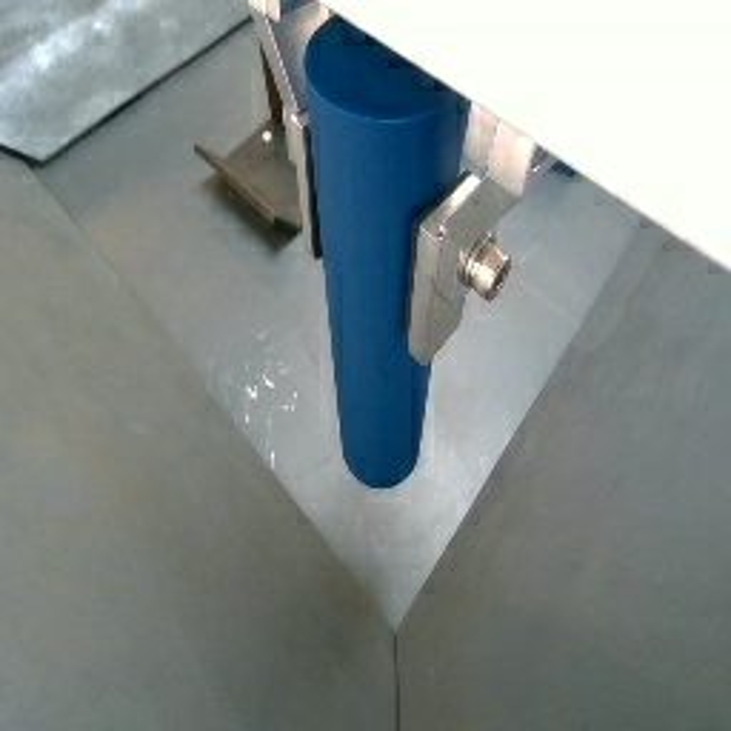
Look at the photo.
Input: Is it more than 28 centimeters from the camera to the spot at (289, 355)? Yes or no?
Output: yes
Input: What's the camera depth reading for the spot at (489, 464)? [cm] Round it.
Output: I'd say 34 centimeters.
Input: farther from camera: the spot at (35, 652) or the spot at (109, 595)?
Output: The spot at (109, 595).
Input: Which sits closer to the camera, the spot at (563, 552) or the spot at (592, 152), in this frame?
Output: The spot at (592, 152) is in front.
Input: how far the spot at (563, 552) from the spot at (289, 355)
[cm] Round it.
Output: About 24 centimeters apart.
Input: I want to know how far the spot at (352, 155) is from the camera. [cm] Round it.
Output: I'd say 10 centimeters.
